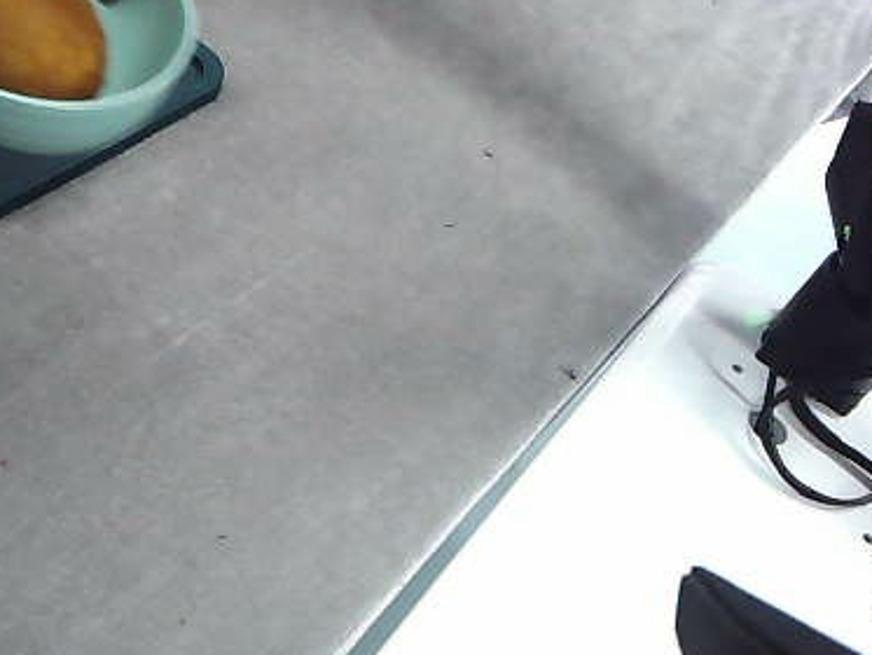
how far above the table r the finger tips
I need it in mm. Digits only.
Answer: 264
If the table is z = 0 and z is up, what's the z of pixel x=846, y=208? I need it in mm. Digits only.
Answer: 104
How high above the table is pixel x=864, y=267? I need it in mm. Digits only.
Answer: 89
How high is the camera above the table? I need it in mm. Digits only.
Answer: 375
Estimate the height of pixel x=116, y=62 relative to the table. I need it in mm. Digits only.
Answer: 43
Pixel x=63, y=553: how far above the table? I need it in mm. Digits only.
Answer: 0
